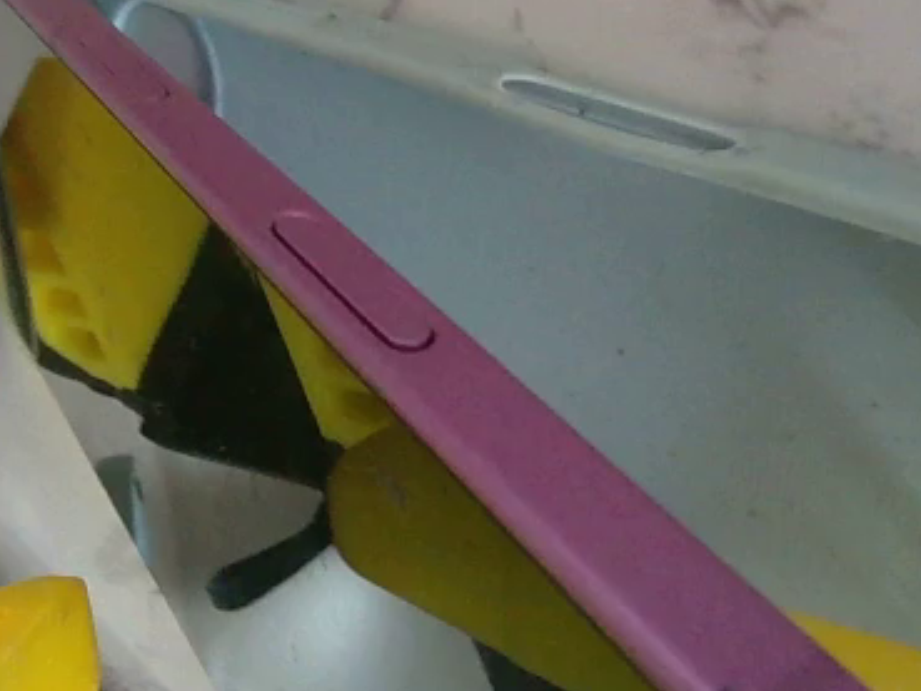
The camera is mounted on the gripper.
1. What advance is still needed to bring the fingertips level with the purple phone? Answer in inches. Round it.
Depth-wise, along the approach, the purple phone lies in front of the fingers by 1 inch.
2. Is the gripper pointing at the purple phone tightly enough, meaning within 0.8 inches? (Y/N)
N
